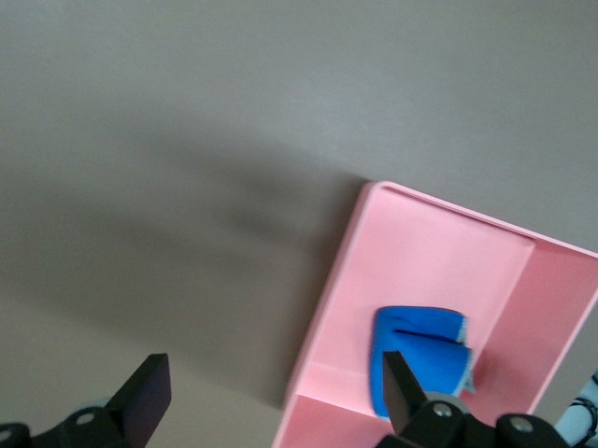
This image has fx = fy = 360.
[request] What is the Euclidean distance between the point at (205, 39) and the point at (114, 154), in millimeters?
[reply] 168 millimeters
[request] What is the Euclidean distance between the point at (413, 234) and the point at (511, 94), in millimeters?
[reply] 188 millimeters
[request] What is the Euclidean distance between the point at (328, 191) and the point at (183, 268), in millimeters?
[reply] 204 millimeters
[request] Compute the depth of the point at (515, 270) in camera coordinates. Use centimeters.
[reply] 44.0 centimeters
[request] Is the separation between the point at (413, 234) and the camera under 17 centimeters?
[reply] no
